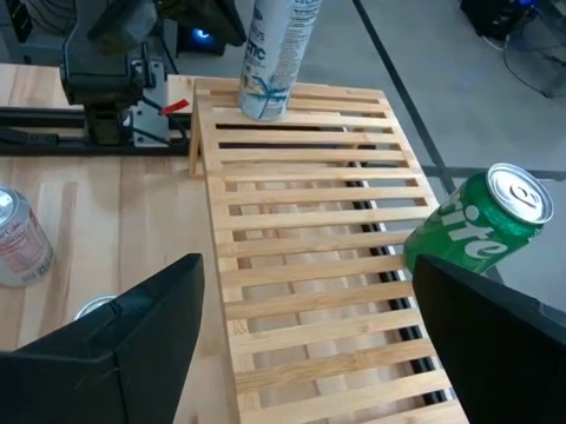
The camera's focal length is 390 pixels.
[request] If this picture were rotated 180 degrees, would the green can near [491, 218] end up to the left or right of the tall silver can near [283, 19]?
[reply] Left.
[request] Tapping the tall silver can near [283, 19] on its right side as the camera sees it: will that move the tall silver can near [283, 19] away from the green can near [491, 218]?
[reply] Yes.
